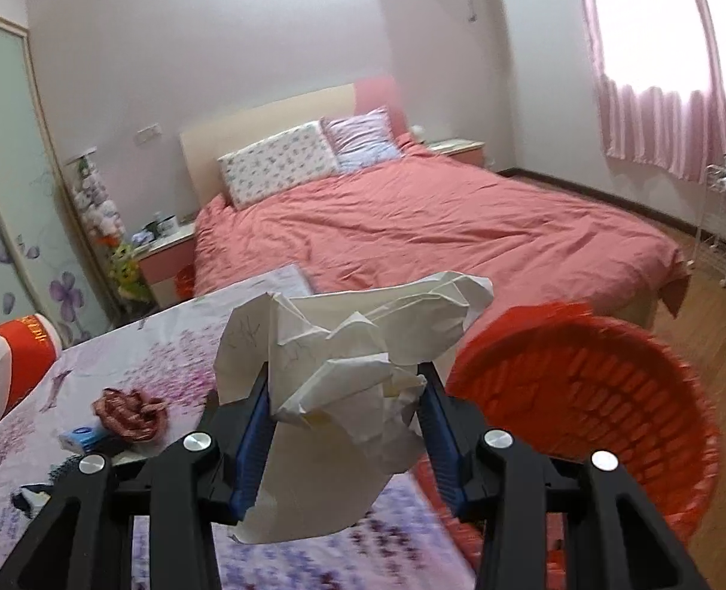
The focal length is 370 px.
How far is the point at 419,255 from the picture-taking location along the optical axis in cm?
107.4

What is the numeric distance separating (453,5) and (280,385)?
3.141 meters

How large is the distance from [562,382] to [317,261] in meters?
0.913

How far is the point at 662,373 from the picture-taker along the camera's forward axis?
0.266 m

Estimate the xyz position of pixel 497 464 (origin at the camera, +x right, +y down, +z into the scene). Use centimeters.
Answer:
(2.9, 3.7, 7.0)

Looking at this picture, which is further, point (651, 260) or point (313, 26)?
point (313, 26)

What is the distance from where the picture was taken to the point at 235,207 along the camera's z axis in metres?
1.943

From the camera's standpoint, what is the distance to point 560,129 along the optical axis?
2.321m

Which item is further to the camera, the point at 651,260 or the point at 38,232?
the point at 38,232

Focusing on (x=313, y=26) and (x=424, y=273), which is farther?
(x=313, y=26)

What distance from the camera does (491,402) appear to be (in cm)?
37.9

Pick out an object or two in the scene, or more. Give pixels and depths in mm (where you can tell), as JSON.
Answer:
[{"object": "red basket", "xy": [589, 398], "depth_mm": 359}, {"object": "cup", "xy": [0, 367]}, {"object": "crumpled white paper", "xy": [344, 361], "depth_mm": 96}]

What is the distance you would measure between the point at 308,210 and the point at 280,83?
1.069 metres

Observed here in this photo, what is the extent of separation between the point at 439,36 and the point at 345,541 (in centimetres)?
298.4

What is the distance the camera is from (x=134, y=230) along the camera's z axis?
6.754 ft

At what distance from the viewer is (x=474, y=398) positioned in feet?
1.175

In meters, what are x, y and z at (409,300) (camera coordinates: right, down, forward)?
(0.015, 0.002, 0.119)

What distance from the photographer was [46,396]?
1.264 feet
